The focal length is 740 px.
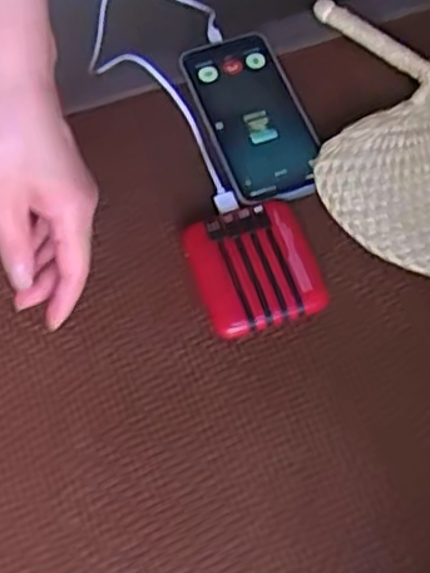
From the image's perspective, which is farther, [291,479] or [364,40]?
[364,40]

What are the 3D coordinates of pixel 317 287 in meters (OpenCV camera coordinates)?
(0.072, 0.001, 0.517)

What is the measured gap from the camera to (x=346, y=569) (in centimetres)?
44.7

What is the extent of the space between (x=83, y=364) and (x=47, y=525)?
4.33 inches

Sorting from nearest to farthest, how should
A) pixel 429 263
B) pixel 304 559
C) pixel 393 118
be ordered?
pixel 304 559 < pixel 429 263 < pixel 393 118

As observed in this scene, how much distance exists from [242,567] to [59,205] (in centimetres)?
24.1

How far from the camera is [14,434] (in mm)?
479

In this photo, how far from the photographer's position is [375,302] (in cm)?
53.9

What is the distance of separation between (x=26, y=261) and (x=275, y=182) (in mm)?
215

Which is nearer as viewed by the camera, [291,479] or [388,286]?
[291,479]

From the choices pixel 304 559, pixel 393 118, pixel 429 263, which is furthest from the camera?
pixel 393 118

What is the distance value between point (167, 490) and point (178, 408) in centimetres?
5.5

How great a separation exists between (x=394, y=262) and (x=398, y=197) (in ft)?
0.175

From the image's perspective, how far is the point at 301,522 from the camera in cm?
45.2

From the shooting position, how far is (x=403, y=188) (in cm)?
55.8

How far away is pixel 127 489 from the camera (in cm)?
46.4

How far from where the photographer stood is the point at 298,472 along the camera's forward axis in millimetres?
473

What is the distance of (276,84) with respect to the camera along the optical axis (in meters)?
0.609

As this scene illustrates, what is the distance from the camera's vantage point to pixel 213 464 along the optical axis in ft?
1.541

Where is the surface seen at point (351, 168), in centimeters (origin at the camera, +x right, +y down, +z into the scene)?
(10.4, -8.9, 56.5)

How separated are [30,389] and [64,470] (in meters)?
0.063

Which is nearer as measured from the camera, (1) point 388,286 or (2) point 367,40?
(1) point 388,286

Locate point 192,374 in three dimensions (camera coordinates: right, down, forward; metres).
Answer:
(-0.015, 0.060, 0.500)
